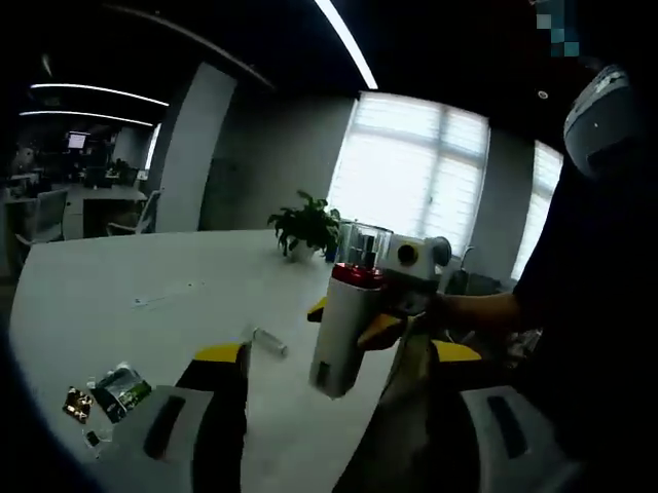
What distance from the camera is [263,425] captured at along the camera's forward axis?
24.6 centimetres

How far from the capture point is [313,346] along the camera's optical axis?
1.646ft

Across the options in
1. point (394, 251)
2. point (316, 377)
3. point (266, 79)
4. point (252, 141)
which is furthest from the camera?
point (252, 141)

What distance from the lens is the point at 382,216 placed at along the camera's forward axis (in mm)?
2489

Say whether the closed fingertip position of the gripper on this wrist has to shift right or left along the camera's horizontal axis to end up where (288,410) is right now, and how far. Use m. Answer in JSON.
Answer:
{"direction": "left", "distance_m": 0.075}

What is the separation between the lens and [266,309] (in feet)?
1.994

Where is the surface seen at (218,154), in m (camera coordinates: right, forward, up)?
(-2.104, 3.337, 1.687)

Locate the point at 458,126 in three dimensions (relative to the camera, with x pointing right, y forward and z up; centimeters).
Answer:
(149.7, 199.9, 143.4)

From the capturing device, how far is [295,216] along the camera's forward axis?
1101 mm

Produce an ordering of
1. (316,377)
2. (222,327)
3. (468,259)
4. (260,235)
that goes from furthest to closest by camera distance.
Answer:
1. (468,259)
2. (260,235)
3. (222,327)
4. (316,377)

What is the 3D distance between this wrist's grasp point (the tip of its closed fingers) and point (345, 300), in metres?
0.042

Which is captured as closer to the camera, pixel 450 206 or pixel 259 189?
pixel 450 206

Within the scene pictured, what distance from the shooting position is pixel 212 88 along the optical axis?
2.079 meters

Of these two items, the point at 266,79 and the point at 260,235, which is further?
the point at 266,79

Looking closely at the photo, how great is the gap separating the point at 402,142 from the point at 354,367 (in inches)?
104.63

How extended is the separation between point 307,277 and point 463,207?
2.038 metres

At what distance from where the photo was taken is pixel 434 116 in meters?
2.095

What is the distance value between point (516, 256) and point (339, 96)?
10.046 feet

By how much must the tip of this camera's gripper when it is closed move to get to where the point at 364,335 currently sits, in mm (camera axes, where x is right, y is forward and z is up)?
(27, 35, -19)

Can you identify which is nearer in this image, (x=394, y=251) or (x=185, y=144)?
(x=394, y=251)

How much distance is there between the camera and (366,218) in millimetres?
2571

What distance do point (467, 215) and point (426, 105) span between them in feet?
4.773

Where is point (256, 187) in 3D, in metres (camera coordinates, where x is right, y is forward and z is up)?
(-1.161, 3.071, 0.894)

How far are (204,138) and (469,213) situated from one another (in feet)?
11.631

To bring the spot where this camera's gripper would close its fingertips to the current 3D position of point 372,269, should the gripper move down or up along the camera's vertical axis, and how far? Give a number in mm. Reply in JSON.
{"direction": "up", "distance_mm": 32}

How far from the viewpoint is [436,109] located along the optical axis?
6.798ft

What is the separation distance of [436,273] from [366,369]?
0.341 m
